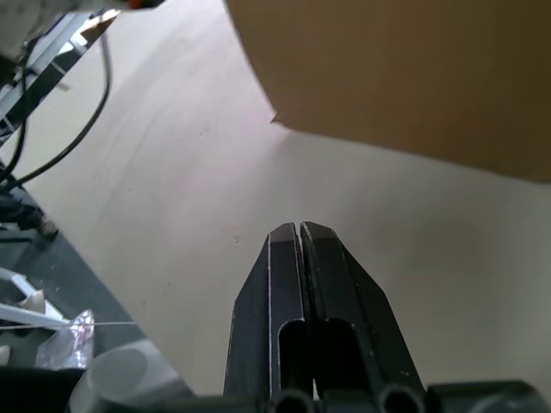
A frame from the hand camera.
(1) Give me the range from the camera to the spot at (227, 185). Roughly is fine. Don't use digits.
Solution: twenty-three centimetres
(2) Give me the range from the camera to the spot at (107, 192). Roughly is fine. Don't use digits.
Solution: thirty centimetres
(3) Give me the range from the camera to the spot at (399, 157). Roughly is fine. Don't use digits.
Solution: eighteen centimetres
(4) Give me the range from the camera to the spot at (266, 288). Roughly is fine. Don't use digits.
Solution: seven centimetres
(5) Give me the range from the camera to the spot at (131, 165). Roughly is fine. Don't use digits.
Solution: thirty centimetres
